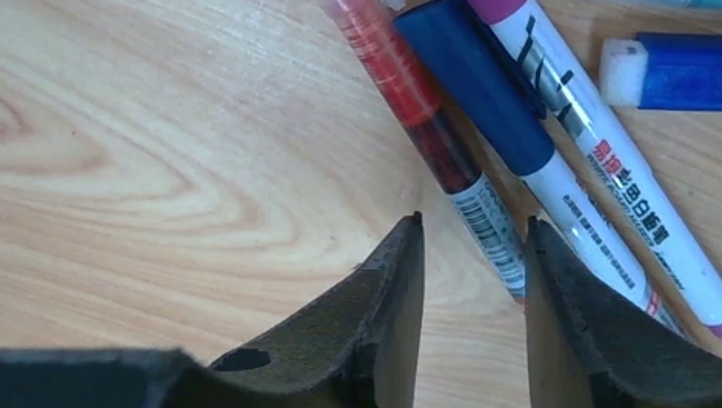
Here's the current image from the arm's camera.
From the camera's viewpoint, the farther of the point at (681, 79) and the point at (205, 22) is the point at (205, 22).
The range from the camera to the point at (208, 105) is 15 cm.
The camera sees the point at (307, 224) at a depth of 16 cm.
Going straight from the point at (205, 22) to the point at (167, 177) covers 4 cm.
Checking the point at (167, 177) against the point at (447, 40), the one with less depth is the point at (447, 40).
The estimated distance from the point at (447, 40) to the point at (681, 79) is 5 cm.
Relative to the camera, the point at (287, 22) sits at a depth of 14 cm.
